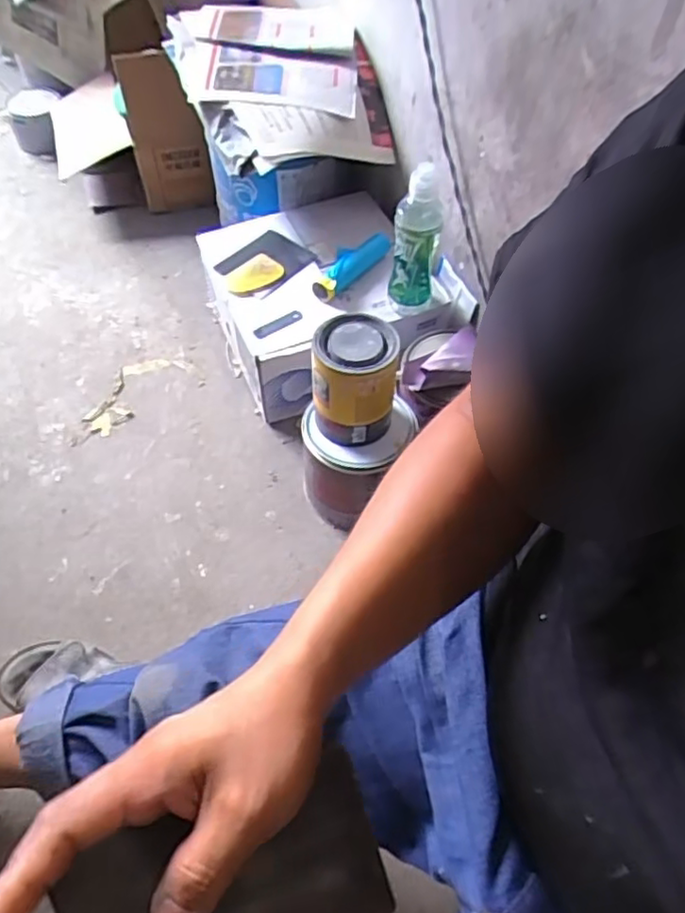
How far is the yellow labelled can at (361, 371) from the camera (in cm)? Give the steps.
Endpoints: (355, 314), (355, 446)
Actual size ≈ 17.4 cm
Apparent size = 446 − 314 = 132 px
Focal length ≈ 640 px
Distance = focal length × actual size / apparent size = 640 × 17.4 / 132 = 84.4 cm
